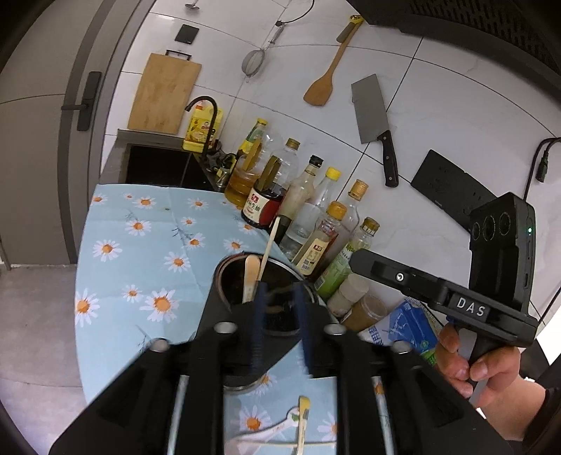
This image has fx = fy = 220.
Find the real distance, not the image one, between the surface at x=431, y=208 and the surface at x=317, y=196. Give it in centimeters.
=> 25.6
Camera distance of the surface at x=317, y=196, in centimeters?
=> 49.1
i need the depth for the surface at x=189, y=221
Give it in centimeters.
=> 49.2
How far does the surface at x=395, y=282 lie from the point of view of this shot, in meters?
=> 0.130
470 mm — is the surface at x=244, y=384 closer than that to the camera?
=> Yes.
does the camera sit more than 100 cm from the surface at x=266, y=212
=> No.
